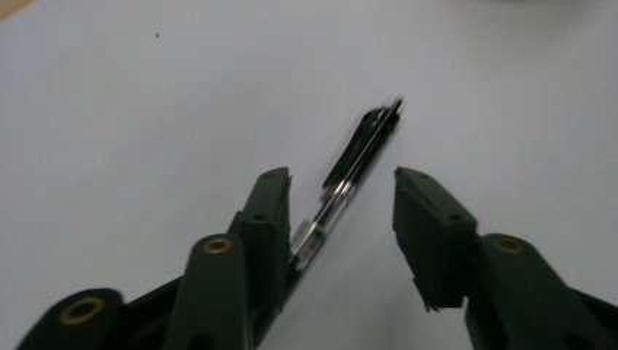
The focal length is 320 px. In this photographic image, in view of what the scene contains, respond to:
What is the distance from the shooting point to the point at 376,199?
14.7 cm

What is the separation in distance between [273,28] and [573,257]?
0.191 meters

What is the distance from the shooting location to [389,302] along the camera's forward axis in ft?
0.427

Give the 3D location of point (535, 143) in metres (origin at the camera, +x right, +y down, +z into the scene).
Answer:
(0.109, -0.015, 0.150)

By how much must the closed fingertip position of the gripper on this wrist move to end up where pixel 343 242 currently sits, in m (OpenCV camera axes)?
(0.005, 0.024, 0.029)

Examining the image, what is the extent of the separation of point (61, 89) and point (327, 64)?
0.529ft

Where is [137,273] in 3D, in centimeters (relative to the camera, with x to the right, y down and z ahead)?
(-7.8, 4.6, 14.4)

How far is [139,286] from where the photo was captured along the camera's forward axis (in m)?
0.142

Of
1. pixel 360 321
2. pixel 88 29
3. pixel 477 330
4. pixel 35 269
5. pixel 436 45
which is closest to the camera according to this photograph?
pixel 477 330

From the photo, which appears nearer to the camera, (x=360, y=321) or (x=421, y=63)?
(x=360, y=321)

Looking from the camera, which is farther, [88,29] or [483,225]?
[88,29]

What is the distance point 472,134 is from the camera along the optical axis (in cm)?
15.4

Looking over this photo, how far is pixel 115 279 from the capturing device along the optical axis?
0.473ft

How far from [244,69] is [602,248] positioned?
191 mm

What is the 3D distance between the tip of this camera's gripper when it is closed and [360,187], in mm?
40

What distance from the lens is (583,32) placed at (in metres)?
0.170

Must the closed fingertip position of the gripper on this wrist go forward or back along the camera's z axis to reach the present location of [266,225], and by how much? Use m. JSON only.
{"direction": "back", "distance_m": 0.040}

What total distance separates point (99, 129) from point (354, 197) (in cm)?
14.7

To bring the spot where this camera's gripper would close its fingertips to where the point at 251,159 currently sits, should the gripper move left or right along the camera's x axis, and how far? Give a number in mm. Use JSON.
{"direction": "left", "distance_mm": 39}

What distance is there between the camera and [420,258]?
0.084m

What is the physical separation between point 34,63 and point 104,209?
0.122 m

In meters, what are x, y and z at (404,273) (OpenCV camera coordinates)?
(0.041, 0.042, 0.134)

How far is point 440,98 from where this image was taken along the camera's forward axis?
0.537 ft

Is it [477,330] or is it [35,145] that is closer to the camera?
[477,330]

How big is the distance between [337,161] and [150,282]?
103mm

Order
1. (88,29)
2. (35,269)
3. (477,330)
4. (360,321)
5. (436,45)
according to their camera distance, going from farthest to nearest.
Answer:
(88,29) > (436,45) > (35,269) > (360,321) > (477,330)

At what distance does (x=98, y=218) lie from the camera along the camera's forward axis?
6.16 inches
